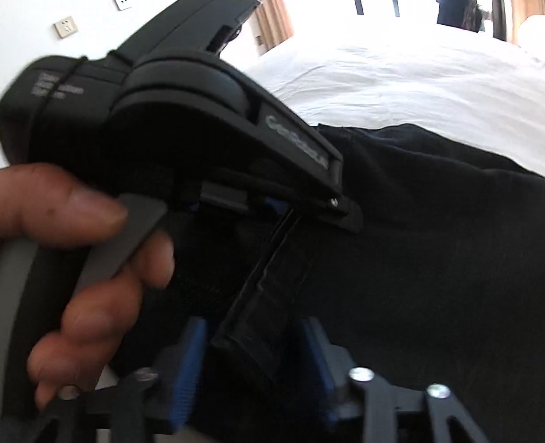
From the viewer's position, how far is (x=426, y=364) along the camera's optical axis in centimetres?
11.0

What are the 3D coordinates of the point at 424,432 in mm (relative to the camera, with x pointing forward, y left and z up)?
(56, -50, -64)

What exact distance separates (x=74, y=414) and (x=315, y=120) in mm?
316

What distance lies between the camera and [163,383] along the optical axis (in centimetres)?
7.2

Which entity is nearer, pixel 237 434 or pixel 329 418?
pixel 329 418

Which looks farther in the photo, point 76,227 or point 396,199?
point 396,199

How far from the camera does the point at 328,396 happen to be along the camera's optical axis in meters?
0.07

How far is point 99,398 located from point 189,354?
39 millimetres

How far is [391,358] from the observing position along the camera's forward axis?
0.387 feet

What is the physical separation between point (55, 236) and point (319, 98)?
0.34 m

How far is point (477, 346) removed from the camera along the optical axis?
10.3 centimetres

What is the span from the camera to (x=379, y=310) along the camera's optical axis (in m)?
0.13

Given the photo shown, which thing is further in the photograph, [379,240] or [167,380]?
[379,240]

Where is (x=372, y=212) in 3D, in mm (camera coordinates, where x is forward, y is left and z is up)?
(169, -65, 7)

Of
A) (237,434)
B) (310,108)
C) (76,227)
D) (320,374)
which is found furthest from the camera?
(310,108)

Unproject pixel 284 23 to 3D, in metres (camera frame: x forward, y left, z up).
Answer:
(1.978, -0.140, 1.797)

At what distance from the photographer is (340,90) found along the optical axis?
0.34 m

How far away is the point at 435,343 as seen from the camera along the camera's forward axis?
0.11 metres

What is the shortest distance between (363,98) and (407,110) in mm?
59

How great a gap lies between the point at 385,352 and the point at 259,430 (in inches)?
3.09

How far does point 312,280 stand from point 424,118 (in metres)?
0.25

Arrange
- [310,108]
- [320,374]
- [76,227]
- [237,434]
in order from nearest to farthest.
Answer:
1. [76,227]
2. [320,374]
3. [237,434]
4. [310,108]

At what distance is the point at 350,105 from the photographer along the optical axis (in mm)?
303
